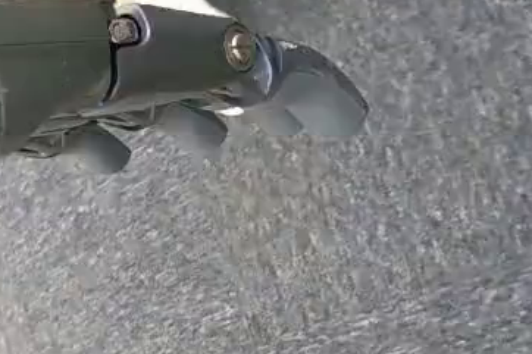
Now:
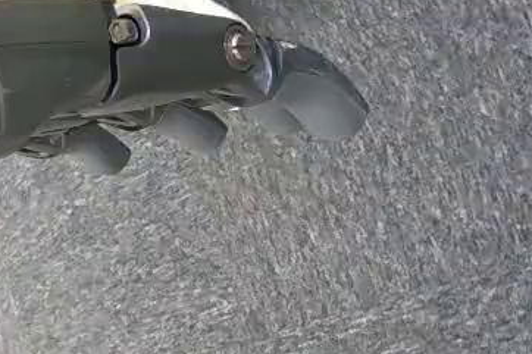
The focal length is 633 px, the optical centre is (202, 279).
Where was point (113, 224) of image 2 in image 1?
[116, 230]
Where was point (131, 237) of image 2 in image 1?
[134, 243]
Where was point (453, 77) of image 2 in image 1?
[451, 78]
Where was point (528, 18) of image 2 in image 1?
[525, 19]
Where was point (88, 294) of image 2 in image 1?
[91, 300]
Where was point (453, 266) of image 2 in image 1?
[454, 267]
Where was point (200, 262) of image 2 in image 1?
[202, 267]
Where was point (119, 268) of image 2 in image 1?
[122, 274]
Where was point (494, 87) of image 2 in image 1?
[492, 88]
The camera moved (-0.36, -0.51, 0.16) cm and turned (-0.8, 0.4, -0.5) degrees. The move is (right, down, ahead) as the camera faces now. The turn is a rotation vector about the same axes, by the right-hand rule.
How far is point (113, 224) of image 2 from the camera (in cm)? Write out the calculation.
Same point in image 1: (116, 230)
Lens distortion: small
Without the rotation = (116, 230) rotated by (0.8, -0.4, 0.5) degrees = (112, 220)
Shift in y = 220 - 224 = -4 px, too small to triangulate
Depth by eye: about 94.4 cm
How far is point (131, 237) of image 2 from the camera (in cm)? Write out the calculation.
Same point in image 1: (134, 243)
Lens distortion: small
Without the rotation = (134, 243) rotated by (0.8, -0.4, 0.5) degrees = (130, 233)
Shift in y = 233 - 237 = -4 px, too small to triangulate
Depth by eye: about 92.1 cm
